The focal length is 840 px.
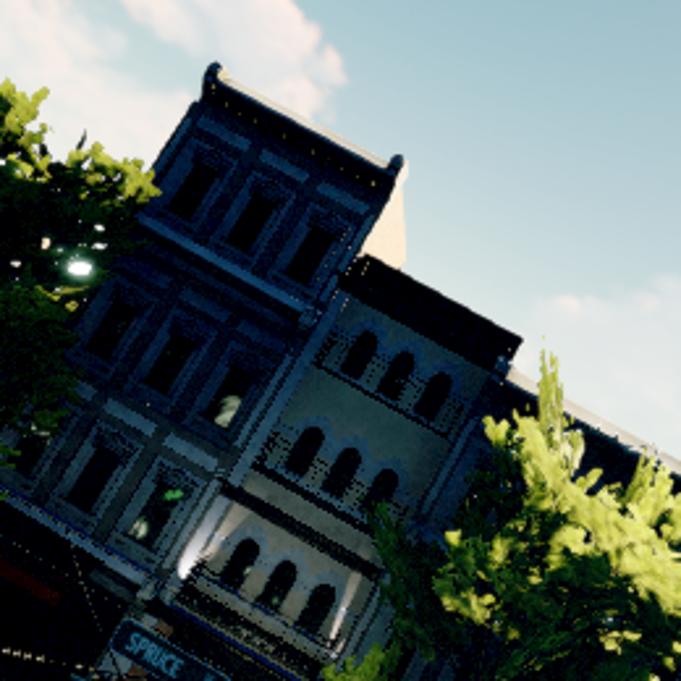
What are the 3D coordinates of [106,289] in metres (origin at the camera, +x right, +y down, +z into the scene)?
(-5.43, -1.25, 20.53)

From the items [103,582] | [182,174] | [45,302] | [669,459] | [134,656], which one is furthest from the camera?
[182,174]

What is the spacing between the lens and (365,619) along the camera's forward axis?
18.3 meters

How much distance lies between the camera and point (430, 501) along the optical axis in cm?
1851

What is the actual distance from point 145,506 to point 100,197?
24.1ft

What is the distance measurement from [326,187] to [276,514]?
7.59m

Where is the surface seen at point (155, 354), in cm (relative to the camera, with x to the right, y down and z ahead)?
(-419, 29, 2018)

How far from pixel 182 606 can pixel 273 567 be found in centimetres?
215

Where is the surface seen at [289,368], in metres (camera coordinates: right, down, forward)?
(-1.06, 0.59, 19.33)

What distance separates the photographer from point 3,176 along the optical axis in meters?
15.9

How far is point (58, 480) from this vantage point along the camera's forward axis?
19663 mm

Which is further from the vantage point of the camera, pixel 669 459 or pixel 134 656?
pixel 669 459

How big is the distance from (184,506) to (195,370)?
120 inches

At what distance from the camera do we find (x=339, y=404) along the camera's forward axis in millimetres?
19358

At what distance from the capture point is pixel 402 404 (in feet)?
63.0

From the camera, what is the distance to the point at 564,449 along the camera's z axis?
1515 cm

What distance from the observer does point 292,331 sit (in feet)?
63.6

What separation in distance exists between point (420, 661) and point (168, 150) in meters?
12.9

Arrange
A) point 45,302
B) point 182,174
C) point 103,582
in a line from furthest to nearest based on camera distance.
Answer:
point 182,174 > point 103,582 > point 45,302

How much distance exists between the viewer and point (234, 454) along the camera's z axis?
19217 millimetres

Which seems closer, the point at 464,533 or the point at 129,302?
the point at 464,533

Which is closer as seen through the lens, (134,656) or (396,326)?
(134,656)

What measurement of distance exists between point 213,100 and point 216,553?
10.6 metres
